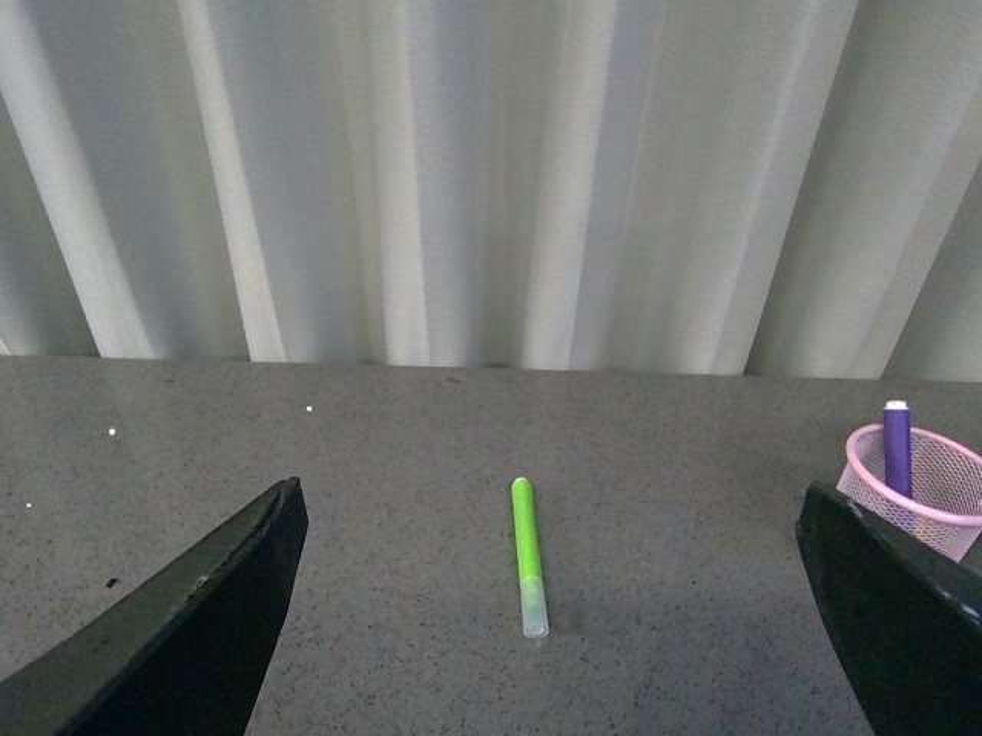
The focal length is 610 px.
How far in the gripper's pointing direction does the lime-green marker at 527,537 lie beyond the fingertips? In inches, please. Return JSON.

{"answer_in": 9.6}

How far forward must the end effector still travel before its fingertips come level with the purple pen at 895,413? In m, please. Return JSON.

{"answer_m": 0.267}

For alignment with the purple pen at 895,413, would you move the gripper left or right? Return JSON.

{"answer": "right"}

